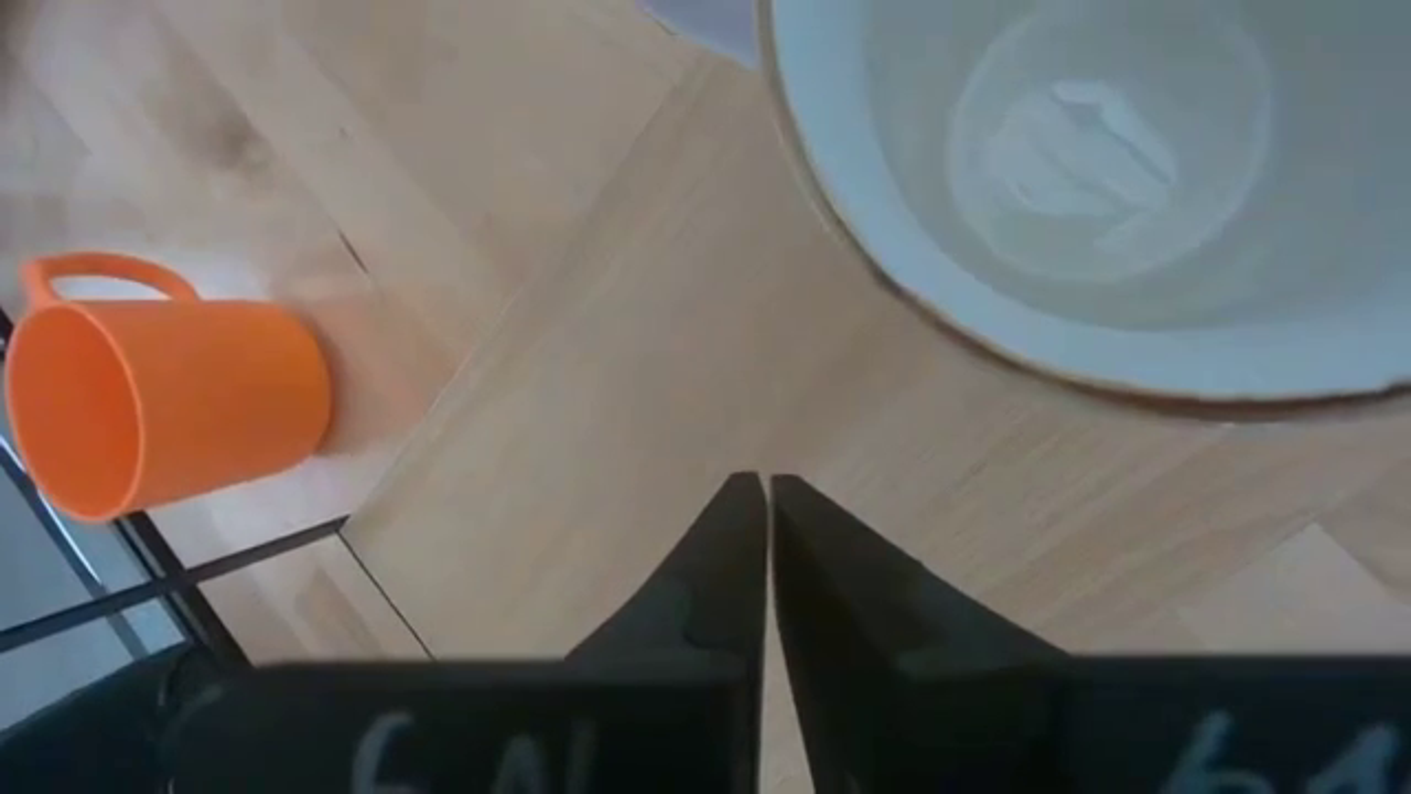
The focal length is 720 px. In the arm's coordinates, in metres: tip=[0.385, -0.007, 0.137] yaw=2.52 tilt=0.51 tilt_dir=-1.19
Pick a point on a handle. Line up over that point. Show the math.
Handle: at (91, 263)
Spot straight below the gripper: (899, 429)
Gap right in the image: about -0.341 m
Gap up in the image: about 0.054 m
Image right, in the arm's axes = (cos(yaw), sin(yaw)) = (cos(2.52), sin(2.52)) = (-0.813, 0.582)
Image up, in the arm's axes = (-sin(yaw), cos(yaw)) = (-0.582, -0.813)
Move = gap right * image right + gap up * image up = -0.341 * (-0.813, 0.582) + 0.054 * (-0.582, -0.813) = (0.246, -0.242) m
Goal = tip + move = (0.385, -0.007) + (0.246, -0.242) = (0.631, -0.249) m
Distance to move = sqrt(0.246^2 + (-0.242)^2) = 0.345 m
Lined up before the move (within 0.02 m)? 0.345 >= 0.02, so no
